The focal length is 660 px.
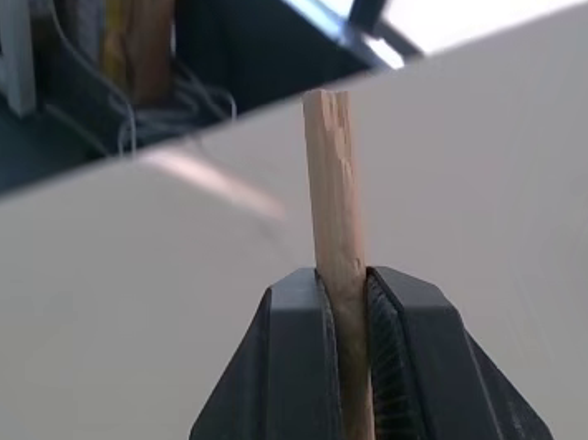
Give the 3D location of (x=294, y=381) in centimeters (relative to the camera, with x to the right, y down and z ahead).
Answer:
(0.0, 1.7, 6.7)

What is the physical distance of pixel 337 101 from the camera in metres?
0.11

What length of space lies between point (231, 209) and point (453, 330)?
0.23 m

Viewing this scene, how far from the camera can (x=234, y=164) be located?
31.6 cm

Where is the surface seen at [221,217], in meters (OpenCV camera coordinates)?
(-0.033, -0.001, 0.294)

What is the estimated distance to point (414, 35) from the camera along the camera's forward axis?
3.129 feet

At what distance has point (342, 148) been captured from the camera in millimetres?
105

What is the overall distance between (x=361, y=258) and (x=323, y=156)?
0.02 metres

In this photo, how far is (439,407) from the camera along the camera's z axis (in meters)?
0.07

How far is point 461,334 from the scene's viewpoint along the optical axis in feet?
0.25

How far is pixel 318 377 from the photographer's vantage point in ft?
0.22

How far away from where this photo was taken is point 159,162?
0.30 m

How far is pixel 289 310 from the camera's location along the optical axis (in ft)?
0.26

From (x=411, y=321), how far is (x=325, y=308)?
1.1 cm

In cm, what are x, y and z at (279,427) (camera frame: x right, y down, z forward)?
(-0.1, 2.0, 6.2)

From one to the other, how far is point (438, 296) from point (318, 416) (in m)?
0.03
